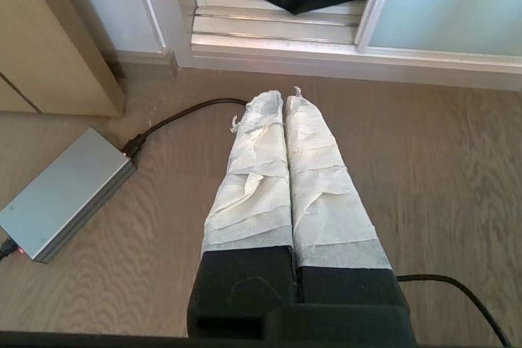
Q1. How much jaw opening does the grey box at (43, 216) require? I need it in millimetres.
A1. Around 112 millimetres, I'd say.

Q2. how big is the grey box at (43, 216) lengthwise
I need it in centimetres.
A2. Best guess, 21.3 centimetres.

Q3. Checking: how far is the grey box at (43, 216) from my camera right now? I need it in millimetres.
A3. 675 millimetres from the camera.

